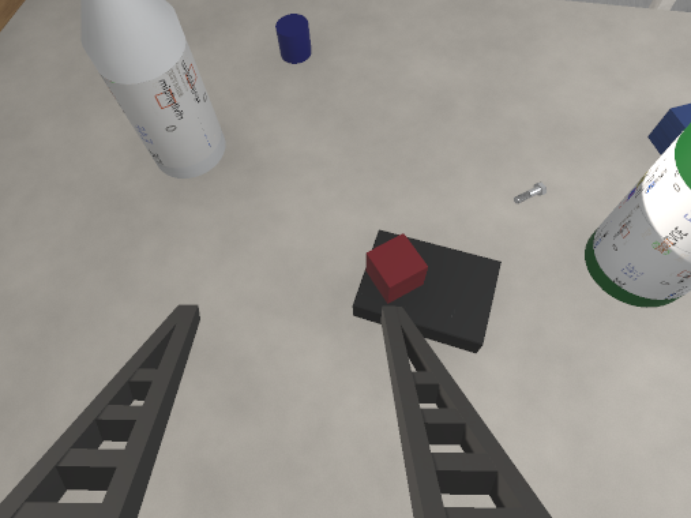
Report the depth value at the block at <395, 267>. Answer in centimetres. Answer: Roughly 29.9 cm from the viewpoint.
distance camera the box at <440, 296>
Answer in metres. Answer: Depth: 0.320 m.
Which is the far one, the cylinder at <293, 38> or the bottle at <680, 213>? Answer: Probably the cylinder.
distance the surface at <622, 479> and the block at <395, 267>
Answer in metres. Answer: ~0.180 m
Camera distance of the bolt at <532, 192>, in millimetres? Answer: Somewhere near 370 mm.
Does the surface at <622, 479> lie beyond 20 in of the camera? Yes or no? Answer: no
